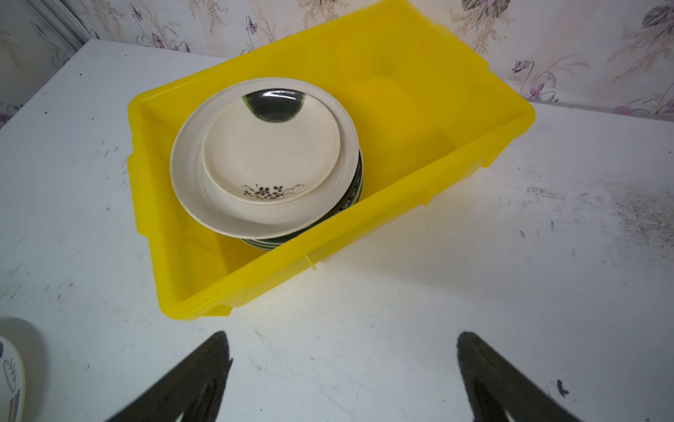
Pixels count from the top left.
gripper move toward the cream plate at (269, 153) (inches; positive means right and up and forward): (-3.2, 0.7, 8.4)
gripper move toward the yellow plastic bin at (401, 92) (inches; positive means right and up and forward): (3.9, 2.9, 13.8)
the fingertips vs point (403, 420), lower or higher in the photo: higher
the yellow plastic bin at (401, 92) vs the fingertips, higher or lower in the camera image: higher
